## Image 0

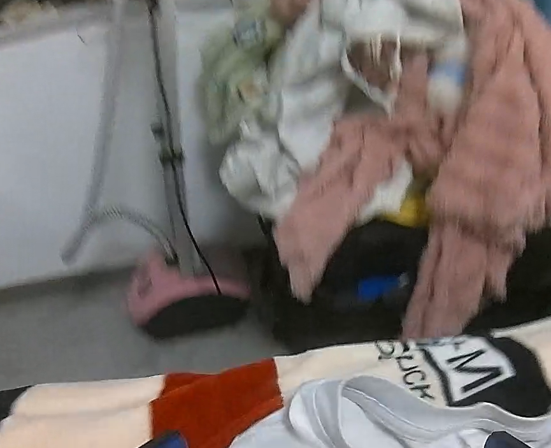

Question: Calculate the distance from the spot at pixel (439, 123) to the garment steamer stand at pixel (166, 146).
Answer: approximately 54 cm

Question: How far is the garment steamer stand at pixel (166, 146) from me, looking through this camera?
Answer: approximately 97 cm

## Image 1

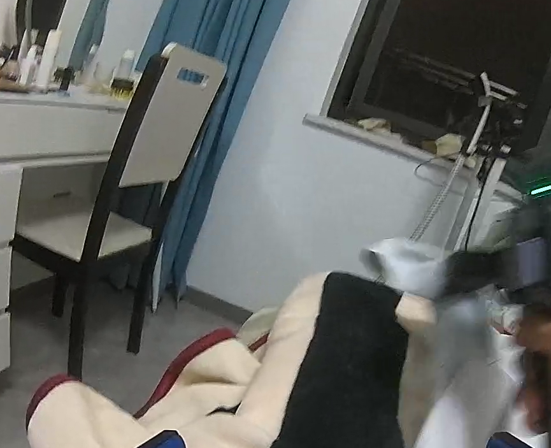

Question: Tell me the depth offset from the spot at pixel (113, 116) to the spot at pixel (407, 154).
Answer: approximately 43 cm

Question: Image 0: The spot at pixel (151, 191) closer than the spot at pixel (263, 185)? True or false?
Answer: false

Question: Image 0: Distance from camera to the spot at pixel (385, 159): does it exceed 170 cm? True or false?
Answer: false

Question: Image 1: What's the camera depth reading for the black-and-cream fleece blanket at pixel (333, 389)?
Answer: approximately 33 cm

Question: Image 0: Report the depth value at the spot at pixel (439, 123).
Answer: approximately 77 cm

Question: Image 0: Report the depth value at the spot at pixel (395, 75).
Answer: approximately 74 cm

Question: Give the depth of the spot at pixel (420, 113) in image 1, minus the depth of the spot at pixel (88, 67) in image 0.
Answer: 67 cm

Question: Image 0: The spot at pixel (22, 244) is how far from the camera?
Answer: approximately 120 cm

